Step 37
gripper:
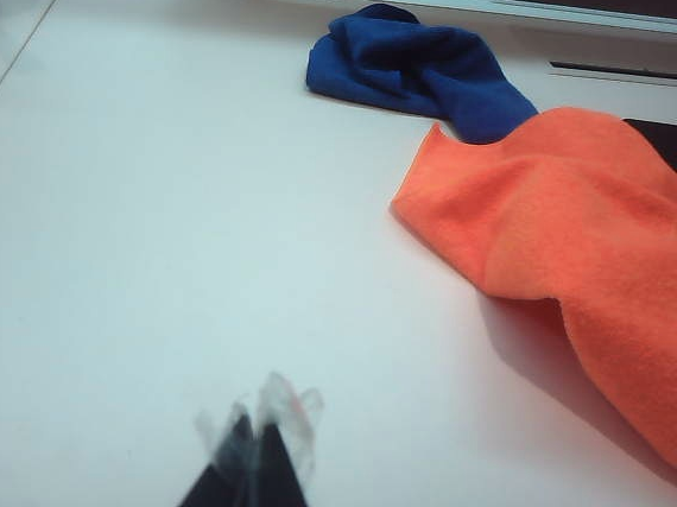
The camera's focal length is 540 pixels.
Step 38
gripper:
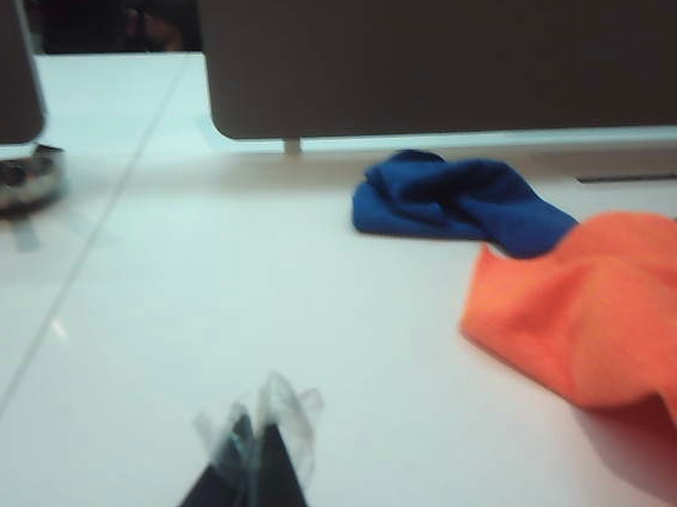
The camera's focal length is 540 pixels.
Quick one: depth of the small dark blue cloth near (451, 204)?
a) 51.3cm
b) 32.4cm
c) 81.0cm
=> a
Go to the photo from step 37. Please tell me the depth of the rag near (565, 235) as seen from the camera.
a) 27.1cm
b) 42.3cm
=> a
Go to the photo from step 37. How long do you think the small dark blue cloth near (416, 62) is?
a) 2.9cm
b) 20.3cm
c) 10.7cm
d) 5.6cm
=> b
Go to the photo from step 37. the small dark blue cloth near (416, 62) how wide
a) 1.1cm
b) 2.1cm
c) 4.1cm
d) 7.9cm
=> d
